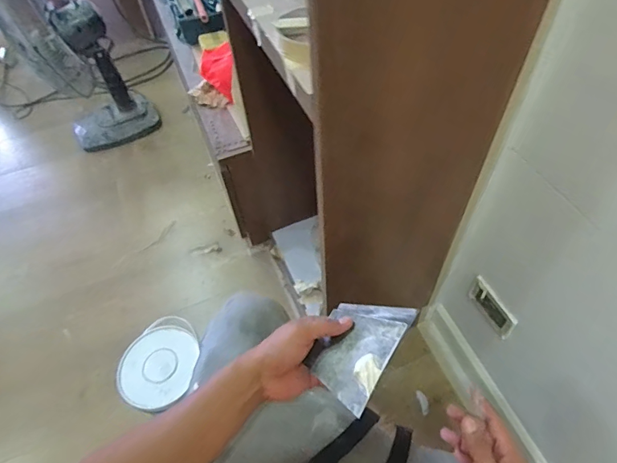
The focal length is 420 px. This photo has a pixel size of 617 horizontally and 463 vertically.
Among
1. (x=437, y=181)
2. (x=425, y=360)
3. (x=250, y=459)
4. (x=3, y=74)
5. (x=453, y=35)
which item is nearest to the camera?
(x=453, y=35)

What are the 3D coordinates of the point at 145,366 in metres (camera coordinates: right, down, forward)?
(-0.341, 0.281, 0.917)

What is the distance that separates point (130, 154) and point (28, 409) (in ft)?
2.889

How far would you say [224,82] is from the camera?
1104 mm

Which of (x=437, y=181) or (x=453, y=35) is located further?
(x=437, y=181)

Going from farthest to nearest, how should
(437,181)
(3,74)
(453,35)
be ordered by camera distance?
(3,74) → (437,181) → (453,35)

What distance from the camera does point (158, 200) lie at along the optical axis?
1.456 metres

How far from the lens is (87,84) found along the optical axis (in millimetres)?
1792

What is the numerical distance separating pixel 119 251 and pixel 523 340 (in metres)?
1.142

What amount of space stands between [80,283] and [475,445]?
118.7 centimetres

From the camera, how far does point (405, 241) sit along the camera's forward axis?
738 millimetres

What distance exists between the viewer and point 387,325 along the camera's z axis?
0.491 metres

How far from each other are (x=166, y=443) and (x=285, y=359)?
14.4cm

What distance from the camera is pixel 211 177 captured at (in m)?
1.528

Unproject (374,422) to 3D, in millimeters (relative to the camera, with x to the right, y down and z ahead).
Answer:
(93, 265, 593)

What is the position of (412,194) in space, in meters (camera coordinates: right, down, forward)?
(0.156, -0.056, 0.612)

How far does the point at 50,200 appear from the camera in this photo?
1.507 m

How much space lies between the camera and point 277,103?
3.053ft

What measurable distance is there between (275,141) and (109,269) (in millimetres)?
672

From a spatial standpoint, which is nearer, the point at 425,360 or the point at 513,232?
the point at 513,232

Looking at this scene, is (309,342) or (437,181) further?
(437,181)

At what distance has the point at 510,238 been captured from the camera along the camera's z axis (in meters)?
0.842

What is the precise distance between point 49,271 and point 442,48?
136.0 cm
